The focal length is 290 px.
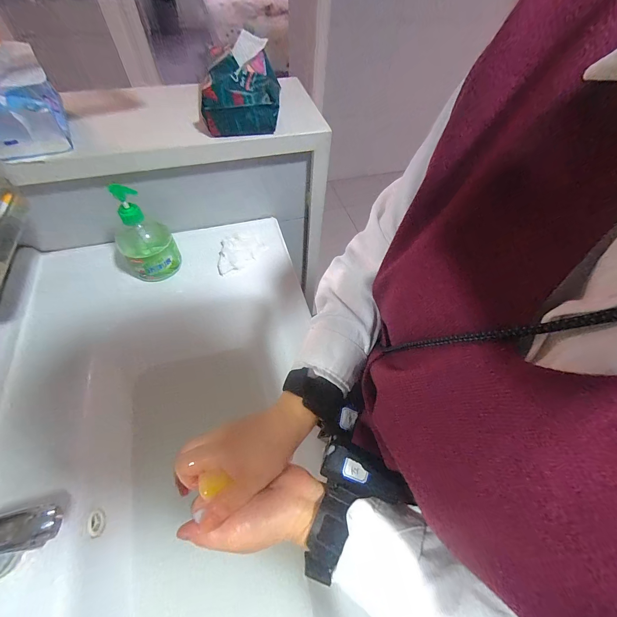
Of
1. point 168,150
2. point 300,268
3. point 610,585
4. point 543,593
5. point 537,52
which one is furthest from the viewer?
point 300,268

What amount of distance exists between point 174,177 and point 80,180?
13.3 centimetres

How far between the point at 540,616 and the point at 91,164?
0.636m

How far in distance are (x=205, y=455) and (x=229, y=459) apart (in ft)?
0.077

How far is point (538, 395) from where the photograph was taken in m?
0.132

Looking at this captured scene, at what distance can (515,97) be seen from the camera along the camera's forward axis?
169 millimetres

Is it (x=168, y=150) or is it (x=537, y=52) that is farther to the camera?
(x=168, y=150)

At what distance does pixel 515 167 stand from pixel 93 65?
1.329m

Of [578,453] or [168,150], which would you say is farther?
[168,150]

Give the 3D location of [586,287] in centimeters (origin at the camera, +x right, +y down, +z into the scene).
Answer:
(12.7, -1.0, 13.3)

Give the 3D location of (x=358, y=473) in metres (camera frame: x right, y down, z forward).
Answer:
(0.043, 0.144, 0.254)

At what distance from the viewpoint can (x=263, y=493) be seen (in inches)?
10.01

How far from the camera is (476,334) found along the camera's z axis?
0.167 metres

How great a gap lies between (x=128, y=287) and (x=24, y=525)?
1.220 ft

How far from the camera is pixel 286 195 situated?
0.606 m

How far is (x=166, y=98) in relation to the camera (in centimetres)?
51.6

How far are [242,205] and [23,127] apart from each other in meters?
0.323

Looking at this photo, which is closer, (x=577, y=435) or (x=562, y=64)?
(x=577, y=435)

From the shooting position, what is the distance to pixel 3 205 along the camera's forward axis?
41.2 centimetres

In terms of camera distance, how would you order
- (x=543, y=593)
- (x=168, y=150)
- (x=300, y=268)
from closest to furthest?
(x=543, y=593) < (x=168, y=150) < (x=300, y=268)

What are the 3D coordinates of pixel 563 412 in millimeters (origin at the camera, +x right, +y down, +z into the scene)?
(110, 45, 126)

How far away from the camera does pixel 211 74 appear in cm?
46.2

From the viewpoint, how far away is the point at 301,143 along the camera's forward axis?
1.640ft
